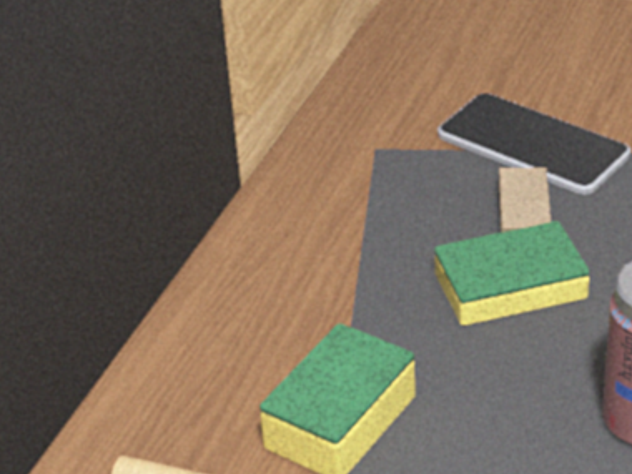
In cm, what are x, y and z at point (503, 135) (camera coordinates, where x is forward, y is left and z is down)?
(136.3, -15.2, -8.2)

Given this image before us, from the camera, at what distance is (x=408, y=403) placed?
1137 millimetres

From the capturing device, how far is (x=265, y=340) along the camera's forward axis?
120.0cm

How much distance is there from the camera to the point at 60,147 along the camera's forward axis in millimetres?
1489

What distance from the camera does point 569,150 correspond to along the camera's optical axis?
4.401 ft

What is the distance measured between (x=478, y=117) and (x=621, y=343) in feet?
1.24

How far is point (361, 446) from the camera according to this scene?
109.6cm

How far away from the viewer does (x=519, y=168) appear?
4.287ft

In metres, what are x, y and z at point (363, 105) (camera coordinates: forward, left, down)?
(1.424, -0.040, -0.112)

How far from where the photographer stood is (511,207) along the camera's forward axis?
1.27 m

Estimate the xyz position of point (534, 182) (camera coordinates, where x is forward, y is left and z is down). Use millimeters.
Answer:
(1292, -168, -42)

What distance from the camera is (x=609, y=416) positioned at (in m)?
1.10

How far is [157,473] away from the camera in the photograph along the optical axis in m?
1.07
